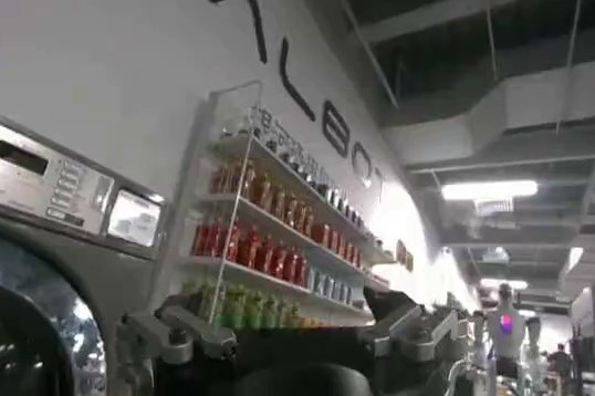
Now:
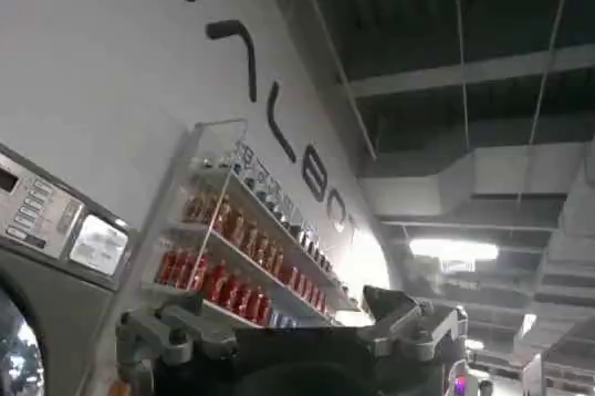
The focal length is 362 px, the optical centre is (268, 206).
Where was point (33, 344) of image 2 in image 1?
[91, 320]
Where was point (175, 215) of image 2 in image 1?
[202, 187]
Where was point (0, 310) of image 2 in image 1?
[55, 290]
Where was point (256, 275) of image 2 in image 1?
[288, 237]
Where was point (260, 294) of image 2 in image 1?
[295, 255]
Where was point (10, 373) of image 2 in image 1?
[74, 349]
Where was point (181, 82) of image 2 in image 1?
[189, 52]
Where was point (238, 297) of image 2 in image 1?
[273, 259]
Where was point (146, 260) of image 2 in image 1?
[181, 234]
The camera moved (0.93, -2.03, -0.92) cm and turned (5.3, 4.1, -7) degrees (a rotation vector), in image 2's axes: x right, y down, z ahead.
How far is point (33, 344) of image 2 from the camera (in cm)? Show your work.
Match in image 1: (91, 320)
Lens distortion: small
Without the rotation = (91, 320) rotated by (-5.3, -4.1, 7) degrees = (35, 337)
Parallax in y = 337 - 344 = -7 px, too small to triangulate
Depth ~ 56.9 cm
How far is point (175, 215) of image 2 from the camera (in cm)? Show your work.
Match in image 1: (202, 187)
Lens distortion: small
Without the rotation = (202, 187) rotated by (-5.3, -4.1, 7) degrees = (176, 211)
Parallax in y = 211 - 215 = -4 px, too small to triangulate
Depth ~ 191.6 cm
